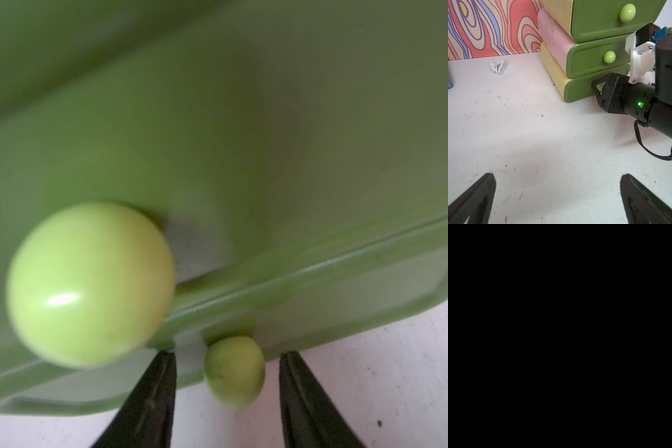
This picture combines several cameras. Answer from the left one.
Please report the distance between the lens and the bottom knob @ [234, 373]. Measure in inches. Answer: 4 inches.
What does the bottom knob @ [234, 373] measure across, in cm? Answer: 2 centimeters.
